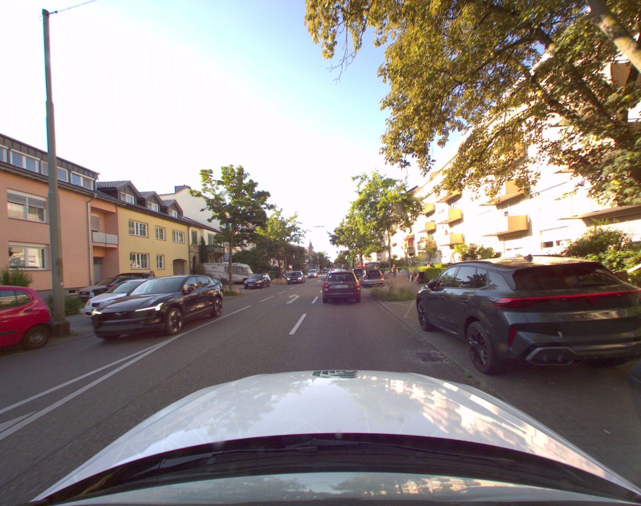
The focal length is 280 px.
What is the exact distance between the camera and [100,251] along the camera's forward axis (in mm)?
23854

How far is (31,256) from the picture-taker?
63.1 ft

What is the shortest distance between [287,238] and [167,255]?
50.4 feet

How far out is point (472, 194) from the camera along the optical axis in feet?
33.9

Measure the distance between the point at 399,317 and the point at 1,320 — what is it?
9.37 metres

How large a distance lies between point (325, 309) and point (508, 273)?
7828mm

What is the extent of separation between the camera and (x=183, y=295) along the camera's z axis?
7865 millimetres

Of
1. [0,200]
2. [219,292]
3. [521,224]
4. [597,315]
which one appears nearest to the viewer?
[597,315]

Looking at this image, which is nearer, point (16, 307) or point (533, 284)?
point (533, 284)

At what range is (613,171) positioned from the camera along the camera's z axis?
486 cm

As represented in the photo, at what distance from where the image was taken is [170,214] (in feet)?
111

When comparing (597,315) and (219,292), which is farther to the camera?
(219,292)

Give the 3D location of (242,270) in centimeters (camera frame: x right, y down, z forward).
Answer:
(-1027, 227, 3665)

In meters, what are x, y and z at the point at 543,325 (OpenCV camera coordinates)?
(2.55, 0.81, 3.01)

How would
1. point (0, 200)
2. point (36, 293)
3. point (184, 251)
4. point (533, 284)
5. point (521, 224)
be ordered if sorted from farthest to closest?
point (184, 251) → point (521, 224) → point (0, 200) → point (36, 293) → point (533, 284)

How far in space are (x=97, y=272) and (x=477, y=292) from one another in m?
29.0

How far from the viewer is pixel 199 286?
944 cm

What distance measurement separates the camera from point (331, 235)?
45084 millimetres

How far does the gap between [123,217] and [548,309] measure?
29947 mm

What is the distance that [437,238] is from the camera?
34056 millimetres

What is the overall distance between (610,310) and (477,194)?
8357mm

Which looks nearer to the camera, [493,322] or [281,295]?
[493,322]

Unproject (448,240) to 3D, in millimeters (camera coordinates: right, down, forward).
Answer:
(14510, -1346, 30742)
